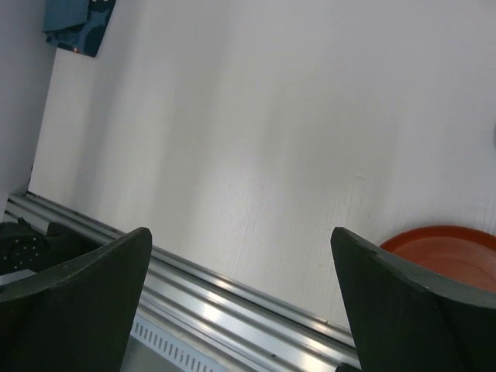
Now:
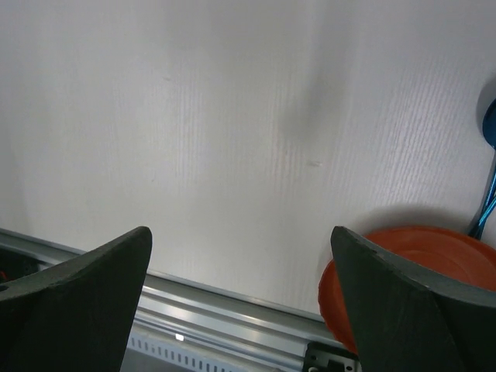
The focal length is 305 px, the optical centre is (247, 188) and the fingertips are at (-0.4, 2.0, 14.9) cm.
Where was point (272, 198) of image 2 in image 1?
[322, 203]
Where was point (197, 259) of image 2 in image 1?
[246, 257]
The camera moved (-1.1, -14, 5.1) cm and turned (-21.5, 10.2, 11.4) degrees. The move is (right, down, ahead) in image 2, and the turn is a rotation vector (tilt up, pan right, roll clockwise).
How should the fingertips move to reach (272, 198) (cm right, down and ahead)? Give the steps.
In image 1: (322, 203)
Lens distortion: small
Corrected for the turn = (322, 203) rotated by (21.5, -10.2, -11.4) degrees = (259, 76)
Disparity in y = 76 − 198 = -122 px
Pixels from centre = 76 − 188 = -112 px
Depth = (focal length × move down − pixels from centre × move ahead) / disparity = (305 × (-14) − (-112) × 5.1) / (-122) = (-4270 − (-571.2)) / (-122) = -3698.8 / (-122) = 30.3 cm
Right of the camera = (x − centre x) × depth / focal length = (272 − 247) × 30.3 / 305 = 2.5 cm
Down from the camera = (y − centre y) × depth / focal length = (198 − 188) × 30.3 / 305 = 1.0 cm
Offset = (right, down, depth) − fingertips = (2.5, 1.0, 30.3) − (-0.4, 2.0, 14.9) = (2.9, -1.0, 15.4) cm
If I closed now, would that point be between the fingertips? no
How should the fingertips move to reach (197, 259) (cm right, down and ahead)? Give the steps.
In image 1: (246, 257)
Lens distortion: small
Corrected for the turn = (246, 257) rotated by (21.5, -10.2, -11.4) degrees = (193, 146)
Disparity in y = 146 − 259 = -113 px
Pixels from centre = 146 − 188 = -42 px
Depth = (focal length × move down − pixels from centre × move ahead) / disparity = (305 × (-14) − (-42) × 5.1) / (-113) = (-4270 − (-214.2)) / (-113) = -4055.8 / (-113) = 35.9 cm
Right of the camera = (x − centre x) × depth / focal length = (197 − 247) × 35.9 / 305 = -5.9 cm
Down from the camera = (y − centre y) × depth / focal length = (259 − 188) × 35.9 / 305 = 8.4 cm
Offset = (right, down, depth) − fingertips = (-5.9, 8.4, 35.9) − (-0.4, 2.0, 14.9) = (-5.5, 6.4, 21.0) cm
If I closed now, would that point be between the fingertips? no
